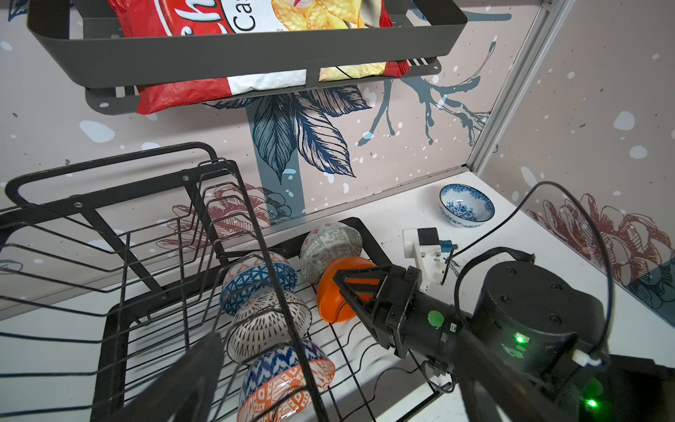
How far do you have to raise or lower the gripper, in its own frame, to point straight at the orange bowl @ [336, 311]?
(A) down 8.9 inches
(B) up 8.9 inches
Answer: A
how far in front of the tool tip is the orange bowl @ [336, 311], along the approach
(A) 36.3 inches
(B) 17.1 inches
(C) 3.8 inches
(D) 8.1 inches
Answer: D
